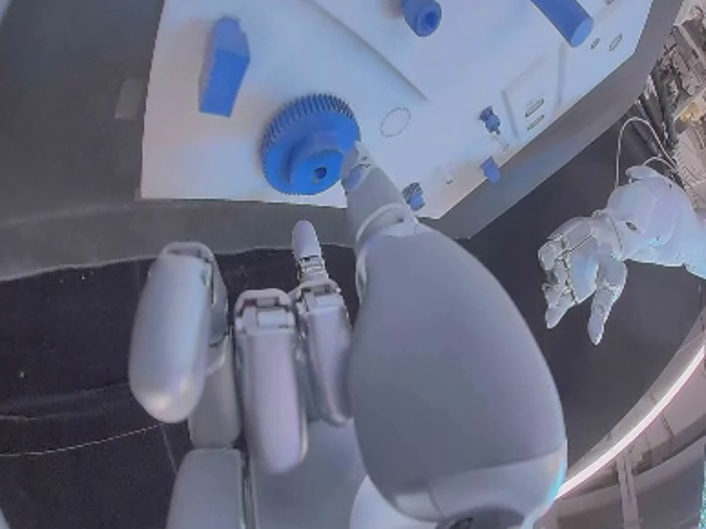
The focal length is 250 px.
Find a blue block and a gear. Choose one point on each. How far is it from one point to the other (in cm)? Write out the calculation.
Blue block: at (225, 66), depth ≈ 5.8 cm
Gear: at (311, 143), depth ≈ 11.8 cm
Difference in the image plane ≈ 1.3 cm
Depth difference = 11.8 - 5.8 = 6.0 cm
Total distance = sqrt(difference in the image plane^2 + depth difference^2) = sqrt(1.3^2 + 6.0^2) = 6.1 cm
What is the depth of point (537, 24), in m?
0.123
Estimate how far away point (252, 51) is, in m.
0.079
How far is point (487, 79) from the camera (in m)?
0.161
